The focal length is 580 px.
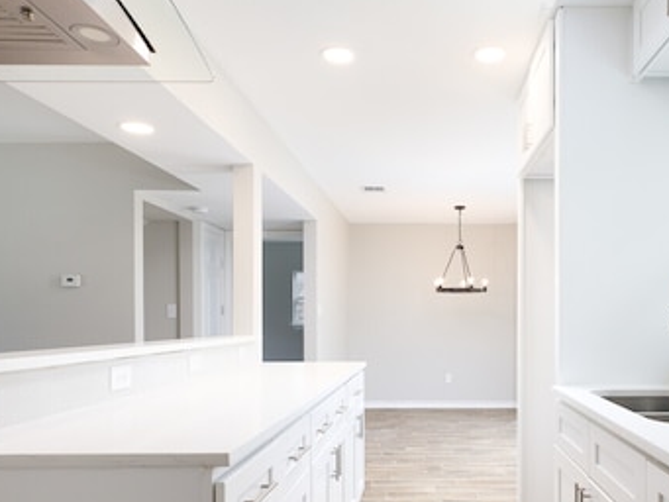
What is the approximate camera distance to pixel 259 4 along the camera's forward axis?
260 centimetres

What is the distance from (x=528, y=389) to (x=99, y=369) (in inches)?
83.7

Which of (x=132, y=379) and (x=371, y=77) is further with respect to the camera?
(x=371, y=77)

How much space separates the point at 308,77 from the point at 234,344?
1.56 meters

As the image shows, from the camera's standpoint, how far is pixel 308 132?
14.0 ft

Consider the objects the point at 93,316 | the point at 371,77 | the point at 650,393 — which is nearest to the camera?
the point at 650,393

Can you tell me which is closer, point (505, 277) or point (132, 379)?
point (132, 379)

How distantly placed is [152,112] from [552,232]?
83.9 inches

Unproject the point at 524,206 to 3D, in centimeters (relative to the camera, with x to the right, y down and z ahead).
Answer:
(110, -25, 323)

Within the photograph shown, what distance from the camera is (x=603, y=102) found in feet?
7.22

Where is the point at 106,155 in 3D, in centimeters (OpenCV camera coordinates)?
(-159, -66, 469)

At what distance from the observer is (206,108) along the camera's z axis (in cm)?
316

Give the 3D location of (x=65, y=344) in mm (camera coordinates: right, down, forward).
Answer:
(-1935, 721, 4690)

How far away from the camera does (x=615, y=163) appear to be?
2.15 m

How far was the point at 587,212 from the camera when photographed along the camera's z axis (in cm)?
214

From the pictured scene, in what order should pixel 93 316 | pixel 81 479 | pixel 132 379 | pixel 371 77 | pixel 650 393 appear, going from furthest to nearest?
1. pixel 93 316
2. pixel 371 77
3. pixel 132 379
4. pixel 650 393
5. pixel 81 479

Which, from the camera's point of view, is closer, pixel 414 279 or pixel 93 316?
pixel 93 316

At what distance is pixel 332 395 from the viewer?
2659mm

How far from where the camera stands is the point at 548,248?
312cm

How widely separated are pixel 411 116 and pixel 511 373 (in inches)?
188

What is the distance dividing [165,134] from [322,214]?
3.07m

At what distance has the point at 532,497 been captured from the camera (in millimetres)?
3019

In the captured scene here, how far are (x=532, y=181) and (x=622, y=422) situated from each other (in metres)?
2.13
